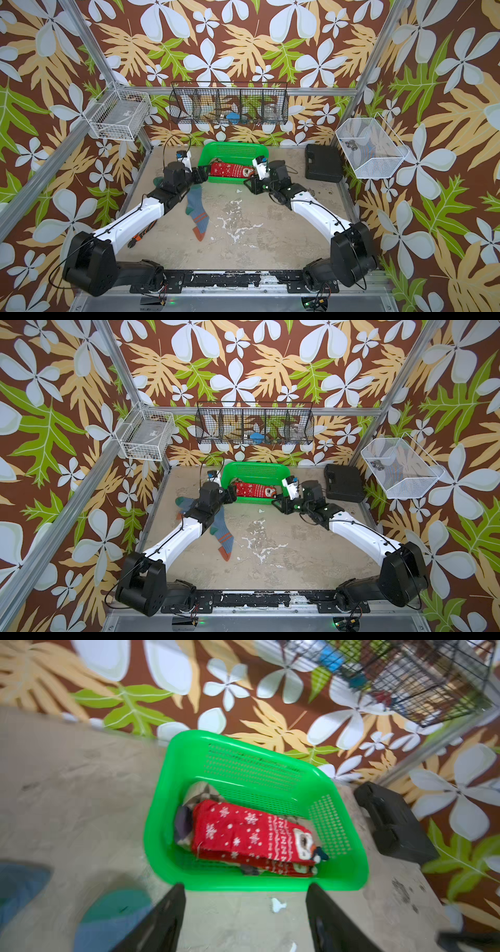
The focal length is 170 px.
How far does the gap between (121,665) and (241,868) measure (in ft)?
1.31

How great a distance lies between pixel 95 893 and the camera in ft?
0.75

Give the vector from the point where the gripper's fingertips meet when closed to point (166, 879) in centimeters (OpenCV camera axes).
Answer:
(-8.7, 3.5, 9.2)

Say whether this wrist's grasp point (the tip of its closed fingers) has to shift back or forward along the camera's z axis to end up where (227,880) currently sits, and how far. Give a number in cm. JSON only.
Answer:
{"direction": "forward", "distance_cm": 11.1}

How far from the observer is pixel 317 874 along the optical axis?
0.35 meters

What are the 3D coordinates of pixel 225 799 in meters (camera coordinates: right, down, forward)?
(-0.049, 0.012, 0.377)

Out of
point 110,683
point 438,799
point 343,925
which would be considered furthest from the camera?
point 438,799

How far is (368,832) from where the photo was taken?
0.55 metres

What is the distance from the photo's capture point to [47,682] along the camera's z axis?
0.32m

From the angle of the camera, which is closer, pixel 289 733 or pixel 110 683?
pixel 110 683

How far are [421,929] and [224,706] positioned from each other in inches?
26.63

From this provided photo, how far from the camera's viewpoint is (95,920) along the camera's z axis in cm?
20.6

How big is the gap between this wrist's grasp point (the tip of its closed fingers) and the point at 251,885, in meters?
0.13

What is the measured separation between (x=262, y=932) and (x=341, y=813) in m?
0.26

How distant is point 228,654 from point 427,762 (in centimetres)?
75.0

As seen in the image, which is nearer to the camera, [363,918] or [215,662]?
[215,662]

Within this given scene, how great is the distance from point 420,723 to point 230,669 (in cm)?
57.9

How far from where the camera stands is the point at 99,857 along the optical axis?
249mm

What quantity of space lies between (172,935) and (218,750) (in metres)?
0.32

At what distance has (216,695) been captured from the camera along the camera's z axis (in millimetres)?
380

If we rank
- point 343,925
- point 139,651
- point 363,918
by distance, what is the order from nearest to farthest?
1. point 343,925
2. point 139,651
3. point 363,918

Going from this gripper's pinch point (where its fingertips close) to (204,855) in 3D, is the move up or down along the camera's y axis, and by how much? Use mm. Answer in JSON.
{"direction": "down", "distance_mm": 41}

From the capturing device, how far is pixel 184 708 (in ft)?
1.28

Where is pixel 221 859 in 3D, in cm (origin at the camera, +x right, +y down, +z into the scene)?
(-4.4, 10.0, 28.6)

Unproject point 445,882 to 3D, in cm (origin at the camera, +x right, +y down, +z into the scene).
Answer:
(61.5, 26.1, 54.6)

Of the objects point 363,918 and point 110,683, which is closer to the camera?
point 110,683

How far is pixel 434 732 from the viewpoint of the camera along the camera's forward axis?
567 millimetres
